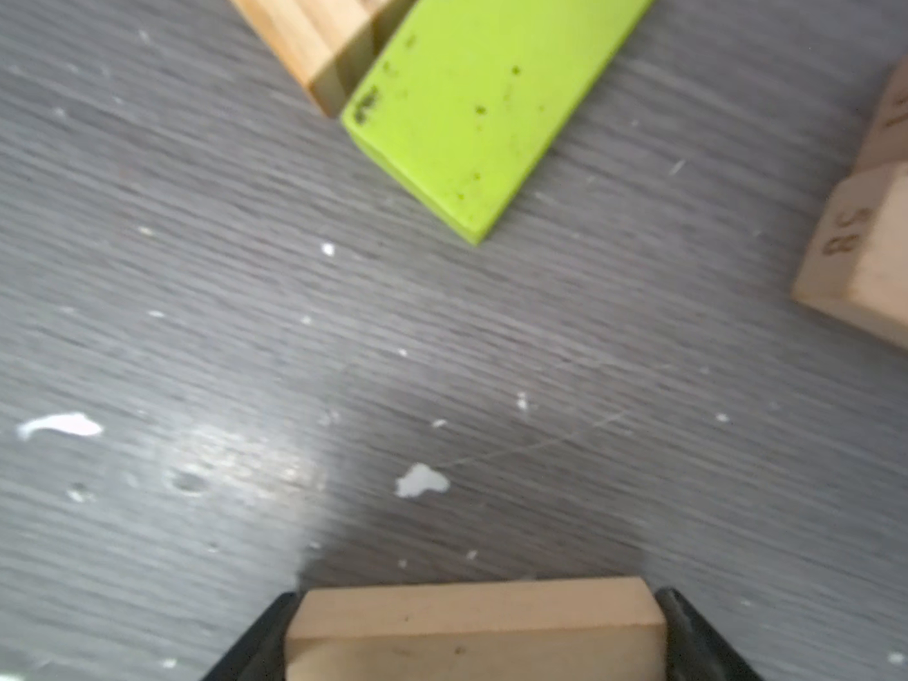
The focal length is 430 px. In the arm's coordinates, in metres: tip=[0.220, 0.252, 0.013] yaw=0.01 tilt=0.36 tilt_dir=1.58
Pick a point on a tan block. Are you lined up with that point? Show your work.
Tan block: at (475, 655)
Spot straight below the gripper: (485, 607)
Error right in the picture: about -0.002 m
Error up in the picture: about 0.002 m
Picture right, in the arm's axes = (cos(yaw), sin(yaw)) = (cos(0.01), sin(0.01)) = (1.000, 0.010)
Picture up, in the arm's axes = (-sin(yaw), cos(yaw)) = (-0.010, 1.000)
Move = error right * picture right + error up * picture up = -0.002 * (1.000, 0.010) + 0.002 * (-0.010, 1.000) = (-0.002, 0.002) m
Goal = tip + move = (0.220, 0.252) + (-0.002, 0.002) = (0.218, 0.254) m
Length of the move = sqrt((-0.002)^2 + 0.002^2) = 0.003 m
Lined up (within 0.02 m)? 0.003 < 0.02, so yes
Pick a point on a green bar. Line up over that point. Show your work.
Green bar: at (487, 86)
Spot straight below the gripper: (485, 607)
Error right in the picture: about 0.000 m
Error up in the picture: about 0.094 m
Picture right, in the arm's axes = (cos(yaw), sin(yaw)) = (cos(0.01), sin(0.01)) = (1.000, 0.010)
Picture up, in the arm's axes = (-sin(yaw), cos(yaw)) = (-0.010, 1.000)
Move = error right * picture right + error up * picture up = 0.000 * (1.000, 0.010) + 0.094 * (-0.010, 1.000) = (-0.001, 0.094) m
Goal = tip + move = (0.220, 0.252) + (-0.001, 0.094) = (0.219, 0.346) m
Length of the move = sqrt((-0.001)^2 + 0.094^2) = 0.094 m
Lined up before the move (within 0.02 m)? 0.094 >= 0.02, so no
